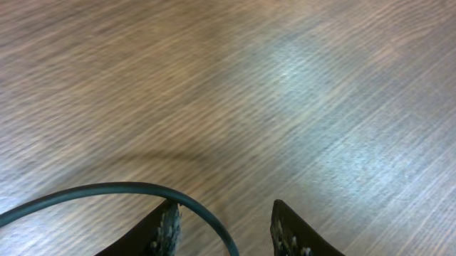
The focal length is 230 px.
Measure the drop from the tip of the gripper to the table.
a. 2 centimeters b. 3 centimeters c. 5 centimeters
b

